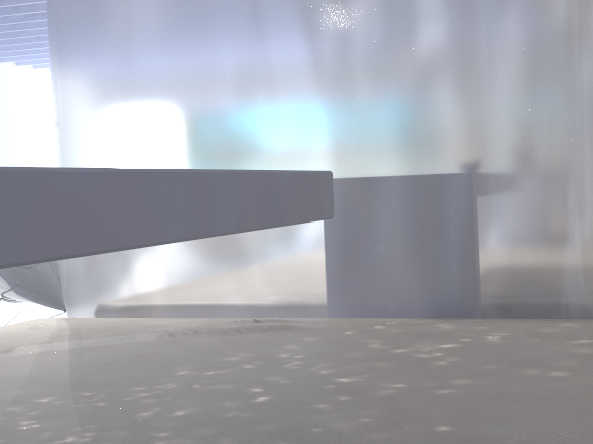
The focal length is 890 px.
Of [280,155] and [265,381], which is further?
[280,155]

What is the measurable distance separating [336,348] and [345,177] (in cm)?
66

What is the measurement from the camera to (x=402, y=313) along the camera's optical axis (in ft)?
7.67

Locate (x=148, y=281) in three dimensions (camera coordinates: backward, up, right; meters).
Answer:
(-2.59, -0.17, -0.42)

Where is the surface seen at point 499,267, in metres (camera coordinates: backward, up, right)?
(-2.25, -0.12, 0.52)

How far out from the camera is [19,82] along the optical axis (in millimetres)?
11950

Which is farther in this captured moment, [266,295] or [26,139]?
[26,139]

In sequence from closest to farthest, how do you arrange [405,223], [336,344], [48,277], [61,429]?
[61,429] → [336,344] → [405,223] → [48,277]

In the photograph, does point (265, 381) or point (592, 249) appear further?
point (592, 249)

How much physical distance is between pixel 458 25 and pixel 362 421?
131cm

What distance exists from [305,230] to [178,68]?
582 millimetres

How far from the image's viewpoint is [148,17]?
8.38 ft

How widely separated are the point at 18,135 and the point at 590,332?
1103cm

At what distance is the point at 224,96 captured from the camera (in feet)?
8.14

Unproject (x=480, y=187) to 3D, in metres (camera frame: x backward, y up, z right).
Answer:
(-2.27, 0.09, 0.47)

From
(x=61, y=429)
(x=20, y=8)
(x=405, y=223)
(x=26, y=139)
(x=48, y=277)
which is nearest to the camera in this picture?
(x=61, y=429)

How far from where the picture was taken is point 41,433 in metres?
1.26

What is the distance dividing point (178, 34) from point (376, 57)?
585mm

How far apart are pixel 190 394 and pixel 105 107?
137cm

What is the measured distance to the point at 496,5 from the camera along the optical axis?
2198 millimetres

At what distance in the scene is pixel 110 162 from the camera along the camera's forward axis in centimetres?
263

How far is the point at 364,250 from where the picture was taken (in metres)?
2.36

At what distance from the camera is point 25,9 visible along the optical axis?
847cm
